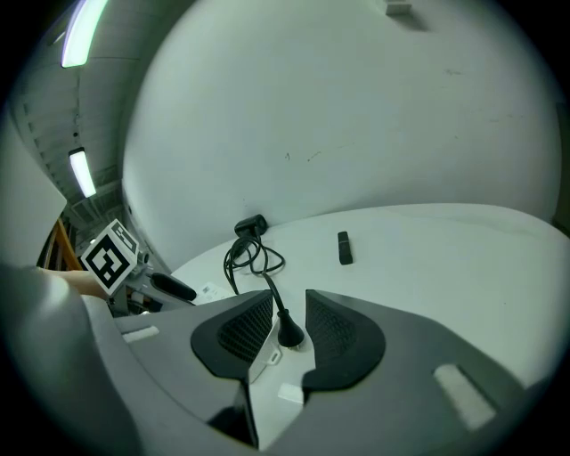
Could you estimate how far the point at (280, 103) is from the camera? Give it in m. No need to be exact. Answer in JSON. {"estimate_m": 0.31}
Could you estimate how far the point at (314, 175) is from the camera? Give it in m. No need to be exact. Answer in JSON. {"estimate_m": 0.38}
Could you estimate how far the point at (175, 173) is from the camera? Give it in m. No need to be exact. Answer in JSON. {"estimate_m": 0.62}
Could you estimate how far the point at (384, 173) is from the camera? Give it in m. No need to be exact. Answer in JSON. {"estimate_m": 0.31}
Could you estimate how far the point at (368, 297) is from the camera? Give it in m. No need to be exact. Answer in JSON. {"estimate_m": 0.14}
